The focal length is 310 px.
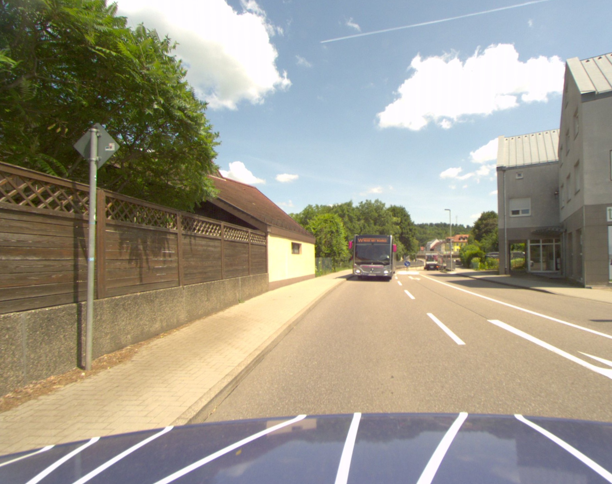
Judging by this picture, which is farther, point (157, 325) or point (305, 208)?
point (305, 208)

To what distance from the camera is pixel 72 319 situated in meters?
4.37

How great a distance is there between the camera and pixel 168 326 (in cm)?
622

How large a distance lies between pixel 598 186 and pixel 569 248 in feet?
19.2

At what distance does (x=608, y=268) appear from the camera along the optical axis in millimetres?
11374

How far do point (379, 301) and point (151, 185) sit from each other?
7.84m

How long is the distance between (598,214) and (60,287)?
17.3m

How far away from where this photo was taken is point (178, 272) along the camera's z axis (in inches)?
267

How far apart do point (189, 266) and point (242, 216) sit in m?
6.12

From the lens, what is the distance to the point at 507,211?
22.4m

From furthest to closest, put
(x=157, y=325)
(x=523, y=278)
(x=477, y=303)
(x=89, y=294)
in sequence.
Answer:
(x=523, y=278) → (x=477, y=303) → (x=157, y=325) → (x=89, y=294)

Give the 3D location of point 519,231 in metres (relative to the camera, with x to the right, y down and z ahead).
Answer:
(16.57, -0.85, 21.86)

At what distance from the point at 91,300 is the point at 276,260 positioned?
9.11 m

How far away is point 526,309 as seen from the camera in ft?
28.5

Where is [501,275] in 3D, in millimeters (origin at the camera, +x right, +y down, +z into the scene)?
(15532, 2641, 22466)

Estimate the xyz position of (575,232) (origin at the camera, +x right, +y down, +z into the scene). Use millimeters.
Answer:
(13956, -532, 14156)

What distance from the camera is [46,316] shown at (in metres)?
4.16

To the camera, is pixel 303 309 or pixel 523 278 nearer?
pixel 303 309

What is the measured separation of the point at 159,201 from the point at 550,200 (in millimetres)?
24992

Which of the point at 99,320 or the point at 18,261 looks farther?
the point at 99,320

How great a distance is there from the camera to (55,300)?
4.26 meters

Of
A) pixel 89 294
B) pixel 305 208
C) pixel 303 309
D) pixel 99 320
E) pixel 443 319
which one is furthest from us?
pixel 305 208

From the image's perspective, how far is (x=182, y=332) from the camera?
6.65 m
